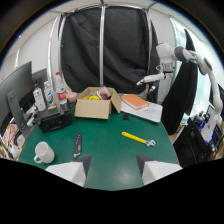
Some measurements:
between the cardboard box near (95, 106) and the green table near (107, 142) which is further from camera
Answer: The cardboard box.
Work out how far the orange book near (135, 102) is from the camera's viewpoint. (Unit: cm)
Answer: 71.0cm.
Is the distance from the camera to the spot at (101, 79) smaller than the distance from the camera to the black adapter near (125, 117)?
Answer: No.
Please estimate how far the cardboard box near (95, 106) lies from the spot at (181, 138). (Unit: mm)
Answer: 1017mm.
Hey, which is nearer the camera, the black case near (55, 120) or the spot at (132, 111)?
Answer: The black case near (55, 120).
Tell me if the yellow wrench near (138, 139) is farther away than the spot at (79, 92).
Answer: No.
